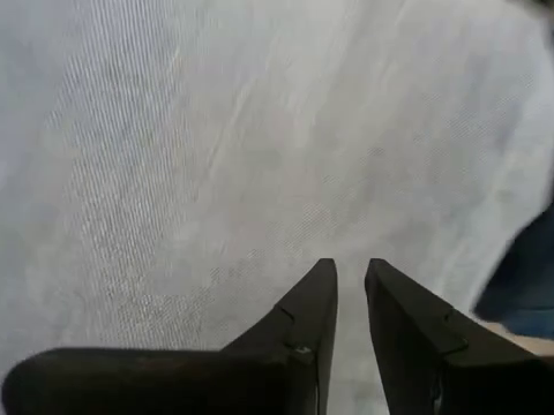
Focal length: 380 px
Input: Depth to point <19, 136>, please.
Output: 0.126m.
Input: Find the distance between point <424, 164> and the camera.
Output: 0.179m.
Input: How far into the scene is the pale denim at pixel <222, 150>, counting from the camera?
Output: 0.147m.
